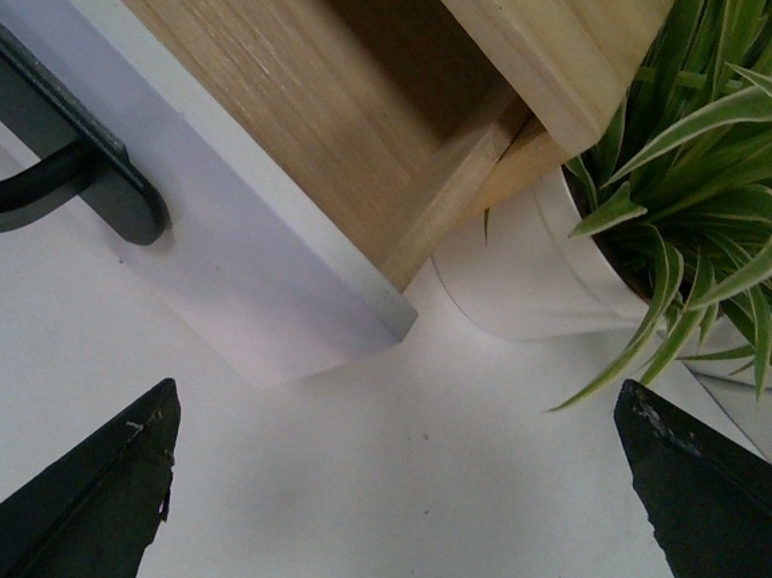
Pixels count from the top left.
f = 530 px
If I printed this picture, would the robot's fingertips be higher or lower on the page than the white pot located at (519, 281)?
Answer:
Lower.
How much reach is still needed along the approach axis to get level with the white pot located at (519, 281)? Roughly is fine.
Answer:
~0.21 meters.
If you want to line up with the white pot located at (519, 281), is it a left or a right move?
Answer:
Right.
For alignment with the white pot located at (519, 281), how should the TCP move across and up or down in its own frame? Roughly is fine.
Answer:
Right: 0.10 meters, down: 0.10 meters.
